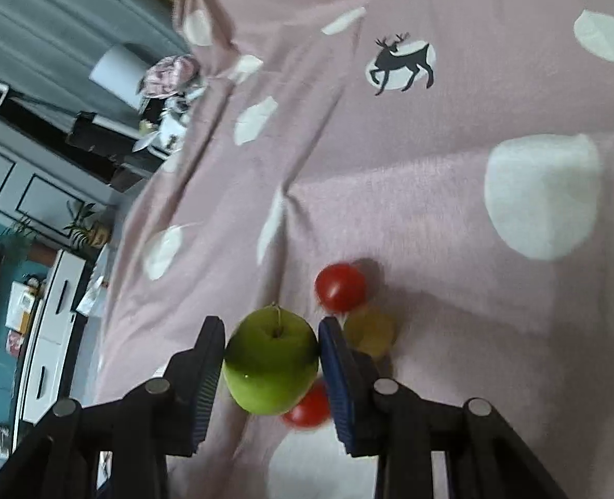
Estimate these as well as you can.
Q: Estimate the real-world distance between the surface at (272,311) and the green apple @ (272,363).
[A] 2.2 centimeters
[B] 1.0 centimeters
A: A
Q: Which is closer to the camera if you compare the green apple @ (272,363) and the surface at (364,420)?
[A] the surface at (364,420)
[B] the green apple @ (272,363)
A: A
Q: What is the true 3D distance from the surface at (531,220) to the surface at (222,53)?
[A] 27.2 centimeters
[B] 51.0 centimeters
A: B
